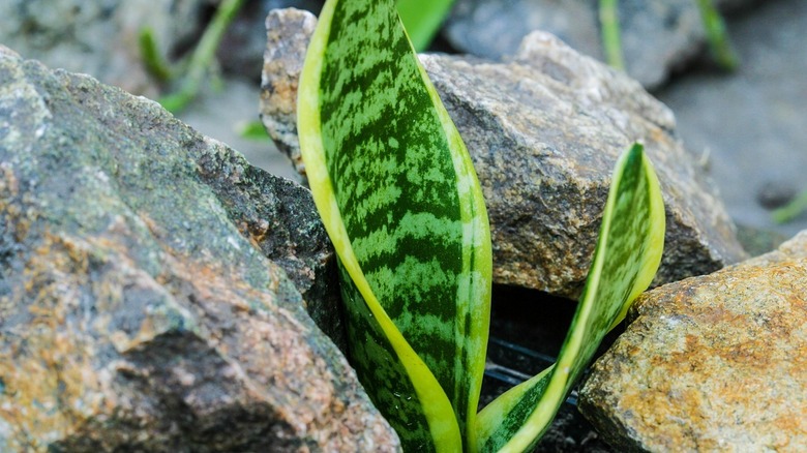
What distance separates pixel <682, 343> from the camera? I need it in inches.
14.7 inches
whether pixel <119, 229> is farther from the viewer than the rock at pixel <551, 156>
no
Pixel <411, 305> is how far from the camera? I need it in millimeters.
371 millimeters
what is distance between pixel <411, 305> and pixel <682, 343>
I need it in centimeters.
8.0 centimeters
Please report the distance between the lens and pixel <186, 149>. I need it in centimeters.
36.7 centimeters
